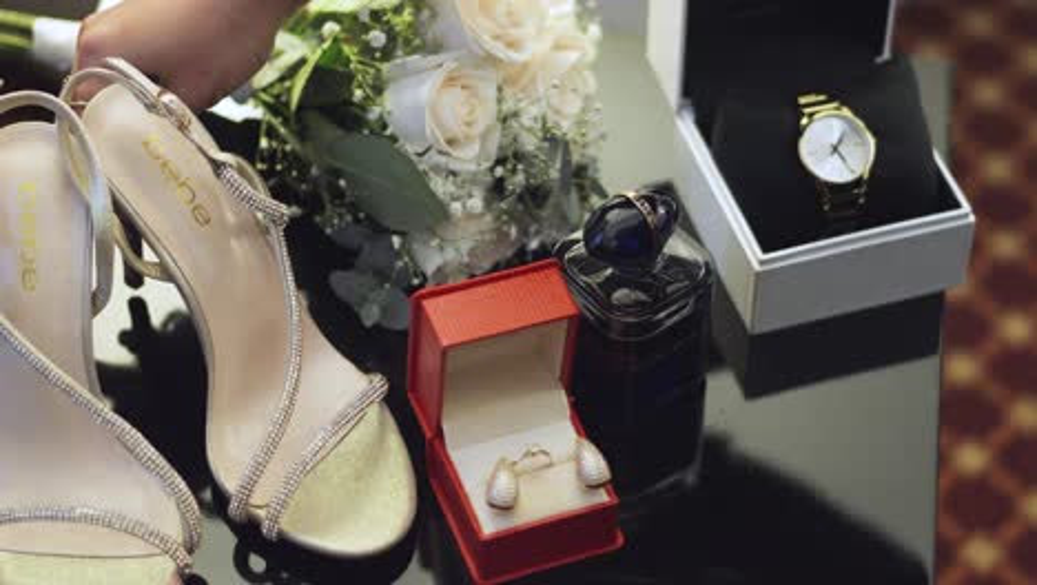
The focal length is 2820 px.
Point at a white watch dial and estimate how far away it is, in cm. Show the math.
Location: (836, 149)
Endpoints: (803, 136), (869, 160)
Span in pixels = sqrt((869 - 803)^2 + (160 - 136)^2) = 70 px
Physical span ≈ 2.7 cm
Distance = focal length * physical span / span in pixels = 2820 * 2.7 / 70 = 108.8 cm
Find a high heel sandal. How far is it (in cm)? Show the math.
Location: (253, 331)
Endpoints: (111, 60), (368, 552)
Span in pixels = sqrt((368 - 111)^2 + (552 - 60)^2) = 555 px
Physical span ≈ 20.2 cm
Distance = focal length * physical span / span in pixels = 2820 * 20.2 / 555 = 102.6 cm
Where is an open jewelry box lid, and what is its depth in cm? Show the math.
Location: (481, 324)
Endpoints: (408, 380), (563, 278)
Span in pixels = sqrt((563 - 408)^2 + (380 - 278)^2) = 186 px
Physical span ≈ 6.5 cm
Distance = focal length * physical span / span in pixels = 2820 * 6.5 / 186 = 98.5 cm
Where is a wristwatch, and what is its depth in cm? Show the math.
Location: (836, 158)
Endpoints: (823, 94), (851, 229)
Span in pixels = sqrt((851 - 823)^2 + (229 - 94)^2) = 138 px
Physical span ≈ 5.3 cm
Distance = focal length * physical span / span in pixels = 2820 * 5.3 / 138 = 108.3 cm
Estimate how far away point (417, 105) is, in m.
1.03
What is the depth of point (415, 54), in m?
1.05
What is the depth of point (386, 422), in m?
1.03
